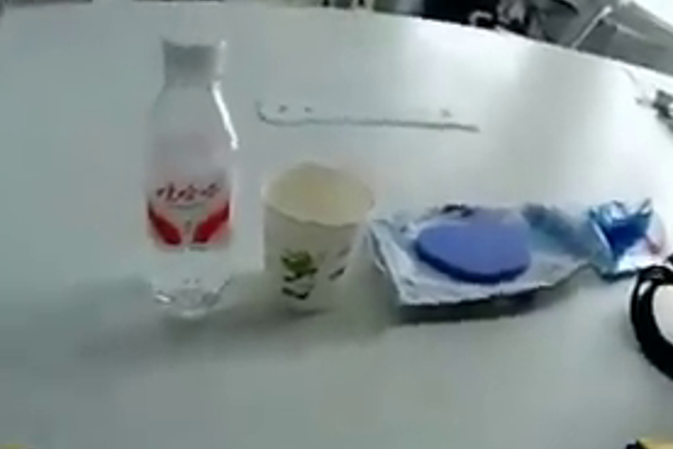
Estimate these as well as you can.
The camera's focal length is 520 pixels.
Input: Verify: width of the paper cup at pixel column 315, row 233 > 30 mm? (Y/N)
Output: Y
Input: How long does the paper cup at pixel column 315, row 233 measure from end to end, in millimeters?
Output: 91 mm
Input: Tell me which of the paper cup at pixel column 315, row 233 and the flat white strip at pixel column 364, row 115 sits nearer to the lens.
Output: The paper cup
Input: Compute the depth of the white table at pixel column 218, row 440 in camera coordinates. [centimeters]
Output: 26.3 cm
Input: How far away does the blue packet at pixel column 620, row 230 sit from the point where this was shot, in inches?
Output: 18.2 in
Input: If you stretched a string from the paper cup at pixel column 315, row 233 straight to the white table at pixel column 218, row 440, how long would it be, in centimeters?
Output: 13.1 cm
